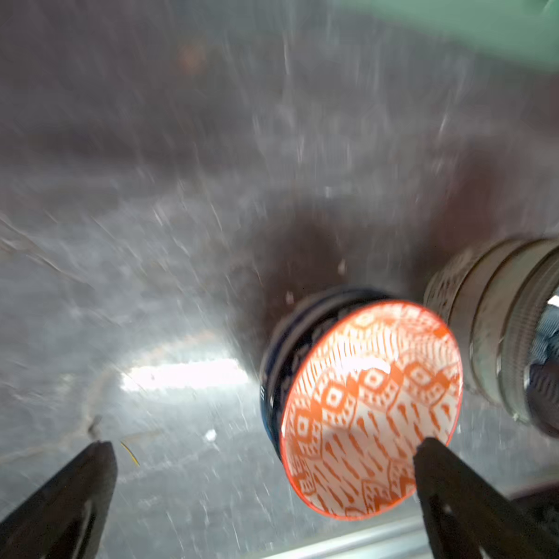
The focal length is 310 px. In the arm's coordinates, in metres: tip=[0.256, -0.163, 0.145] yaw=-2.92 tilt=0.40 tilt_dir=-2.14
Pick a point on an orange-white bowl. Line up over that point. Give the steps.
Orange-white bowl: at (376, 389)
Spot straight below the gripper: (208, 317)
Gap right in the image ≈ 0.088 m
Gap up in the image ≈ -0.028 m
Image right, in the arm's axes = (cos(yaw), sin(yaw)) = (cos(-2.92), sin(-2.92)) = (-0.976, -0.220)
Image up, in the arm's axes = (-sin(yaw), cos(yaw)) = (0.220, -0.976)
Move = gap right × image right + gap up × image up = 0.088 × (-0.976, -0.220) + (-0.028) × (0.220, -0.976) = (-0.092, 0.008) m
New position = tip + move = (0.256, -0.163) + (-0.092, 0.008) = (0.164, -0.155) m
Length of the move = √((-0.092)² + 0.008²) = 0.092 m
Lined up to begin with (within 0.02 m)? 0.092 ≥ 0.02, so no
